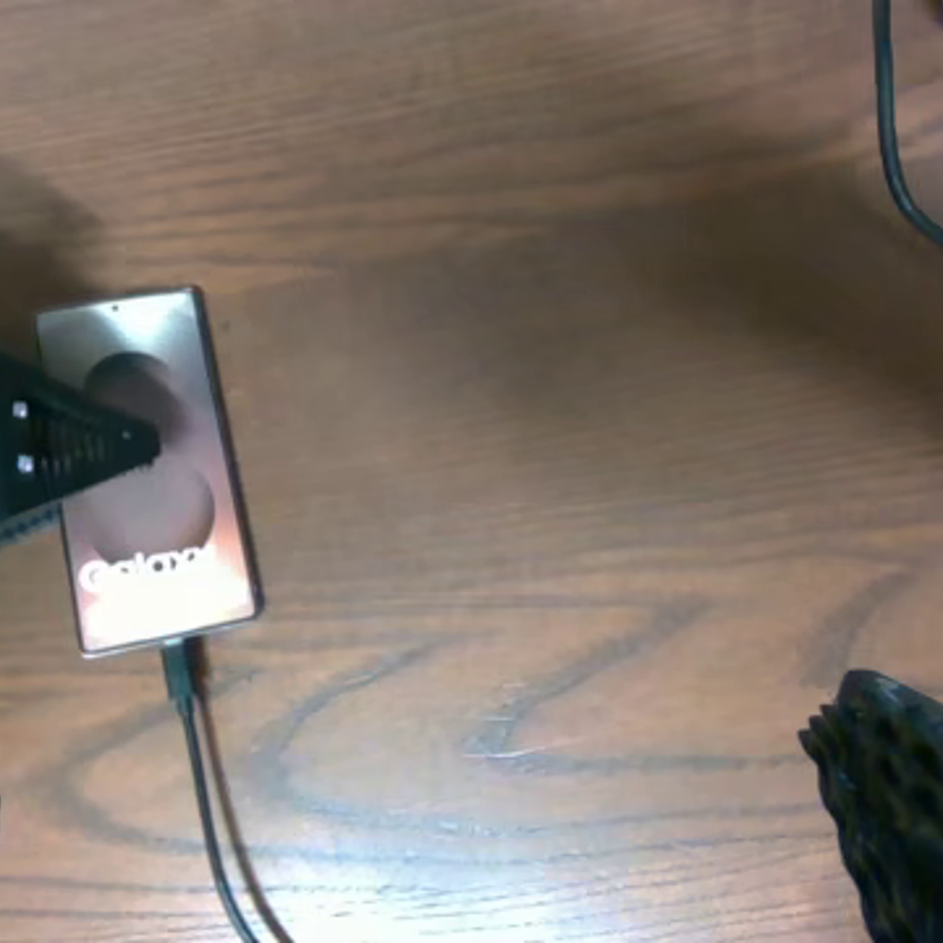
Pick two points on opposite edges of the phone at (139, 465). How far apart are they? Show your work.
True size ~ 16.7 cm
Opposite edges: (107, 302), (173, 636)
Size in pixels = sqrt((173 - 107)**2 + (636 - 302)**2) = 340 px
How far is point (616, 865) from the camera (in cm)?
33.3
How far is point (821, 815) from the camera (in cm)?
8.5
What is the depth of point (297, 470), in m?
0.390
